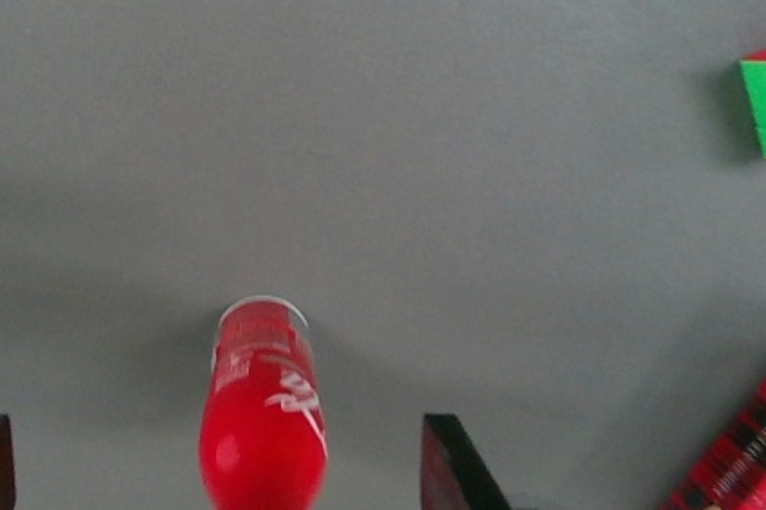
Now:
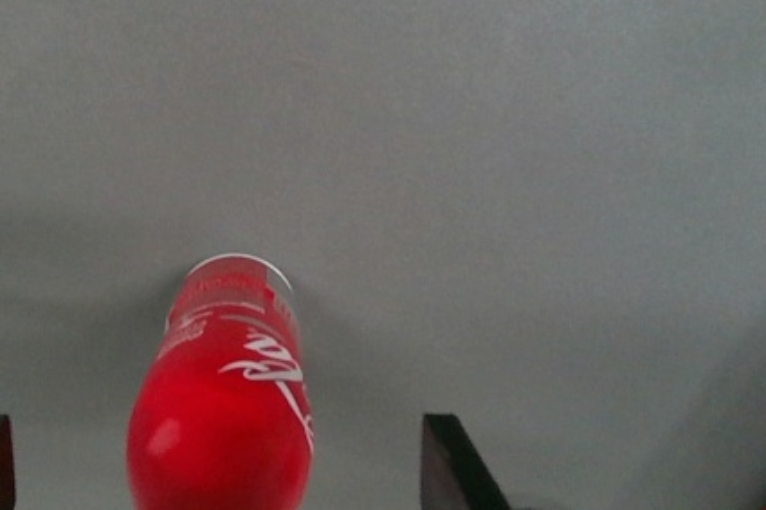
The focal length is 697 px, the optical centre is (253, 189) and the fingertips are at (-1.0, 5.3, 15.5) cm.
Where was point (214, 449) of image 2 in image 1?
[262, 458]
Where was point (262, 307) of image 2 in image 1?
[288, 346]
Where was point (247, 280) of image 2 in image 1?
[275, 323]
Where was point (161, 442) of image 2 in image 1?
[224, 455]
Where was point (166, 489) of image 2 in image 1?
[232, 486]
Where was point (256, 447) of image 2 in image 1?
[290, 457]
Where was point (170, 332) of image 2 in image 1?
[220, 364]
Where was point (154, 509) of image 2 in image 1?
[225, 499]
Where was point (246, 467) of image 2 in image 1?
[283, 470]
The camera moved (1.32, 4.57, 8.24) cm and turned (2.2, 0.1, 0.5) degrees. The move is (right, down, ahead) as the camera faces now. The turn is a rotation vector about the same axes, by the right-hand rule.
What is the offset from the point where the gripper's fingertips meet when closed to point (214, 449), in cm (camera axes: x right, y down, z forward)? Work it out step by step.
Same point in image 1: (262, 458)
Lens distortion: small
Without the rotation = (262, 458) rotated by (-2.2, -0.1, -0.5) degrees = (263, 489)
Shift in x = 263 - 214 = 49 px
Pixels from centre = 263 - 253 = 10 px
Depth = (focal length · move right - pixels from centre · move ahead) / shift = (697 · 1.32 - 10 · 8.24) / 49 = (920.04 - 82.4) / 49 = 837.64 / 49 = 17.1 cm
Right of the camera = (x - centre x) · depth / focal length = (214 - 253) · 17.1 / 697 = -1.0 cm
Down from the camera = (y - centre y) · depth / focal length = (449 - 189) · 17.1 / 697 = 6.4 cm
From the fingertips = (right, down, depth) - fingertips = (-1.0, 6.4, 17.1) - (-1.0, 5.3, 15.5) = (0.0, 1.1, 1.6) cm
Between the fingers? maybe
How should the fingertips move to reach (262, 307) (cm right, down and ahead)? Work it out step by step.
Same point in image 1: (288, 346)
Lens distortion: small
Without the rotation = (288, 346) rotated by (-2.2, -0.1, -0.5) degrees = (289, 374)
Shift in y = 374 - 307 = 67 px
Pixels from centre = 374 - 189 = 185 px
Depth = (focal length · move down - pixels from centre · move ahead) / shift = (697 · 4.57 - 185 · 8.24) / 67 = (3185.29 - 1524.4) / 67 = 1660.89 / 67 = 24.8 cm
Right of the camera = (x - centre x) · depth / focal length = (262 - 253) · 24.8 / 697 = 0.3 cm
Down from the camera = (y - centre y) · depth / focal length = (307 - 189) · 24.8 / 697 = 4.2 cm
From the fingertips = (right, down, depth) - fingertips = (0.3, 4.2, 24.8) - (-1.0, 5.3, 15.5) = (1.3, -1.1, 9.3) cm
Between the fingers? no
